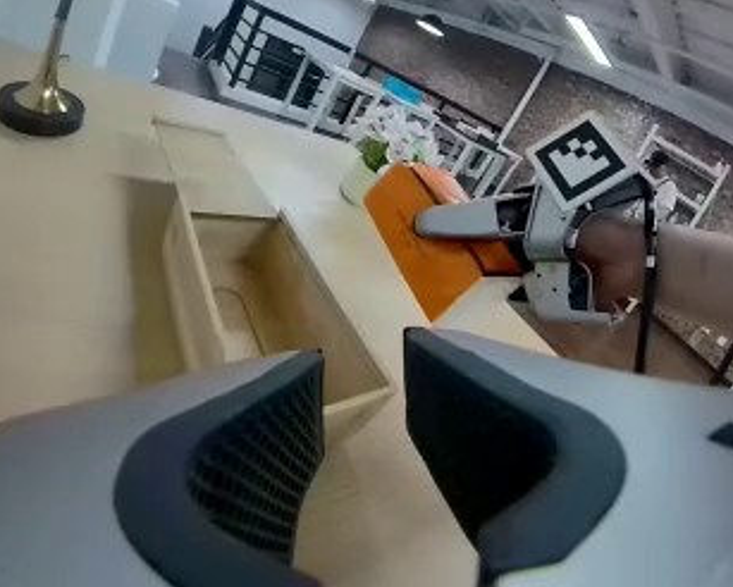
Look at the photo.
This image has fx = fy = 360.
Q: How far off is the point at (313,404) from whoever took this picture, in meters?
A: 0.116 meters
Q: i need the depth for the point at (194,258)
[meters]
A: 0.265 meters
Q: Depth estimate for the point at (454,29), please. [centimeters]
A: 415.9 centimeters
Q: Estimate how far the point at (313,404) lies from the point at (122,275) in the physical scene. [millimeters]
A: 291 millimeters
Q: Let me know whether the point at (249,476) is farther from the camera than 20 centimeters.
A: no
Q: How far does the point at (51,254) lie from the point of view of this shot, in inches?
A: 10.7 inches
